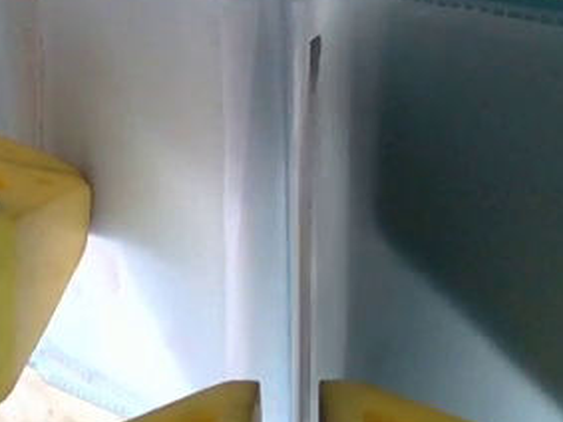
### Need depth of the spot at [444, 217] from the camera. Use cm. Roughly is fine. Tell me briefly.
I'd estimate 12 centimeters.

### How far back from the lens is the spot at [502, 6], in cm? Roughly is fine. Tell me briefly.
It's 10 centimeters away.

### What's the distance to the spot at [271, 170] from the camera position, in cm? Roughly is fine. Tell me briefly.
Around 13 centimeters.

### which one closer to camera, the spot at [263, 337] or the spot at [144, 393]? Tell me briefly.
Should be the spot at [263, 337].

